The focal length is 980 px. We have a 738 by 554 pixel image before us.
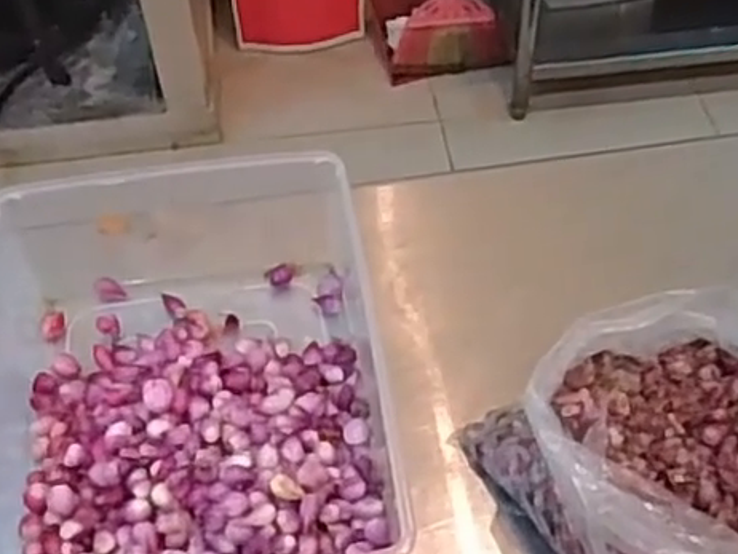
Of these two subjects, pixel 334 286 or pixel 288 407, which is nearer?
pixel 288 407

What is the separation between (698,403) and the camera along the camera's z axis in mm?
703

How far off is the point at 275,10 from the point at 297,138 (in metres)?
0.298

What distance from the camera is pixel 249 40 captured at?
2.260 meters

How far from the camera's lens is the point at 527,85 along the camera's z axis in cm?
204.7

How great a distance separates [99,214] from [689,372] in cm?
48.0

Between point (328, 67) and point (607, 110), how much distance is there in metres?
0.630

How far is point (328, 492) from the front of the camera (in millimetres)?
681

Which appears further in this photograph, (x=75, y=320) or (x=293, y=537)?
(x=75, y=320)

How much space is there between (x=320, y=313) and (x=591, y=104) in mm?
1397

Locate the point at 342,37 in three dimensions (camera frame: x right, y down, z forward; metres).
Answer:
(-0.059, -0.541, 2.251)

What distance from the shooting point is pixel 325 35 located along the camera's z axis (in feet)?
7.306

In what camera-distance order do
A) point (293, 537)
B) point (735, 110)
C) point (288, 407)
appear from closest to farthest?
1. point (293, 537)
2. point (288, 407)
3. point (735, 110)

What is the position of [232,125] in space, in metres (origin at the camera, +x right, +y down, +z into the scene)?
(-0.295, -0.327, 2.145)

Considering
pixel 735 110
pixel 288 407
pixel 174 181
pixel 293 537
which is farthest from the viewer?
pixel 735 110

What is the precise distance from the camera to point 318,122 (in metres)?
2.185

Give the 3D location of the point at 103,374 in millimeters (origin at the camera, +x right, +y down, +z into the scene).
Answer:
(-215, 79, 795)

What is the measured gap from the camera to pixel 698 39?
2082 millimetres

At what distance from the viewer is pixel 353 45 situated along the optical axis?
2271 mm

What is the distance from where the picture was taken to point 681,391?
2.323 ft

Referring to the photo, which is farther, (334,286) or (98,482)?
(334,286)

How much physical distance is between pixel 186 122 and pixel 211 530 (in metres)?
1.492

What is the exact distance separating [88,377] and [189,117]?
1327 millimetres
